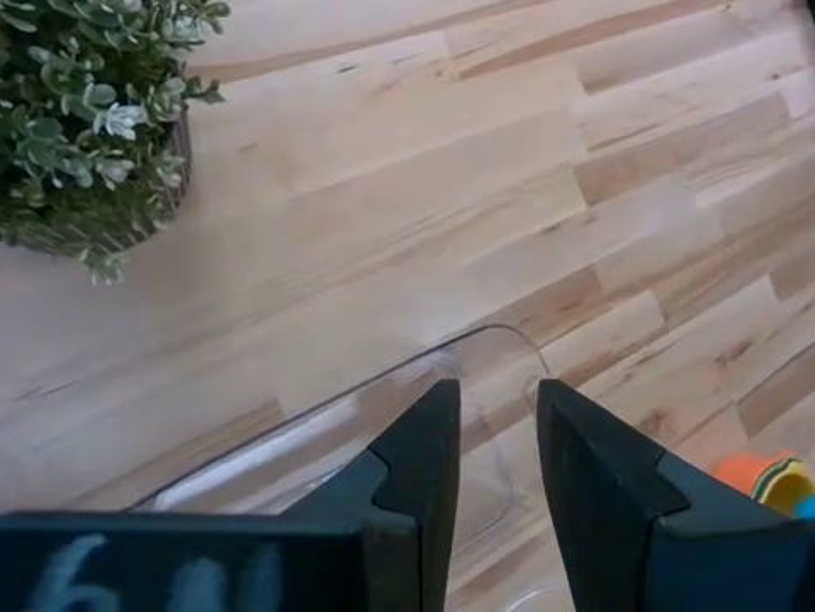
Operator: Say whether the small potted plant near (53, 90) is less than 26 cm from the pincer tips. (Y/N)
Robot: Y
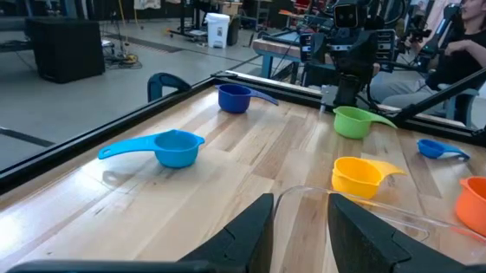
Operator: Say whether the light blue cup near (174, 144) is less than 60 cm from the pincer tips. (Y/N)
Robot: Y
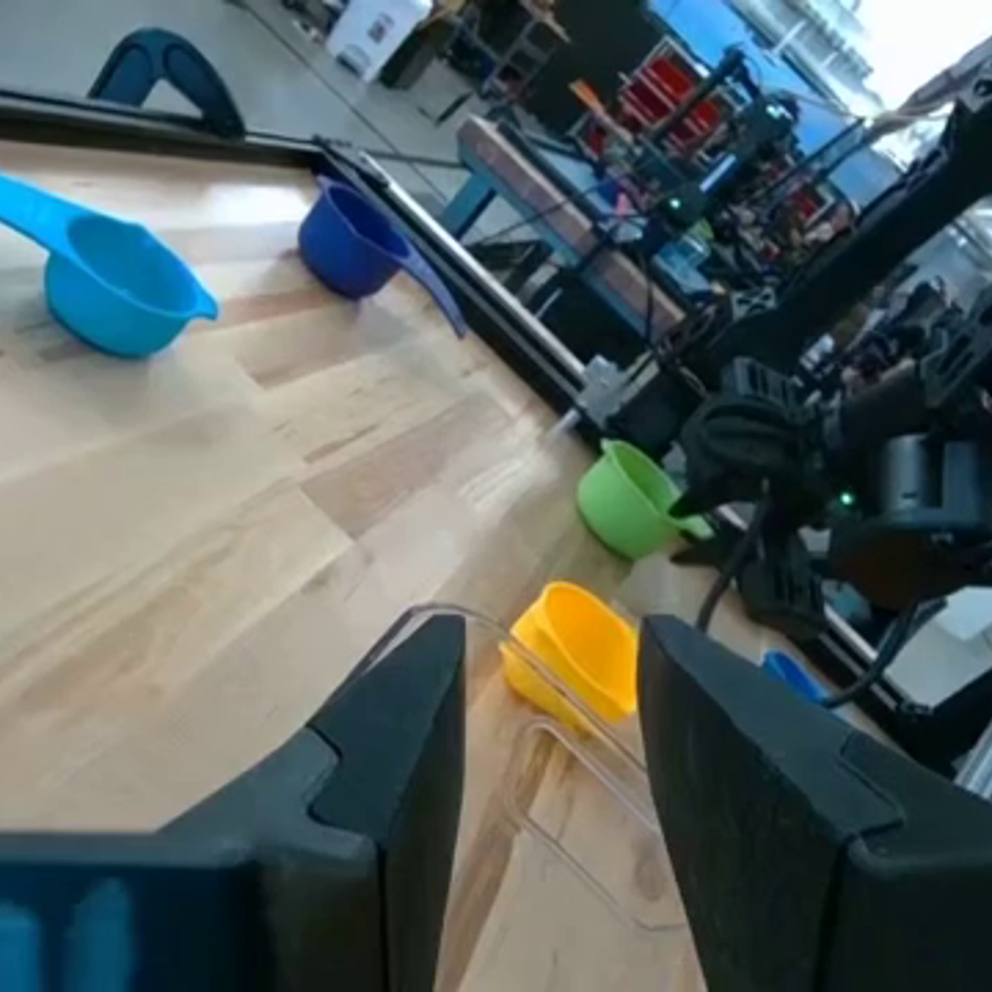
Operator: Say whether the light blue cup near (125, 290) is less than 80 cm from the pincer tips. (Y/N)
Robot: Y
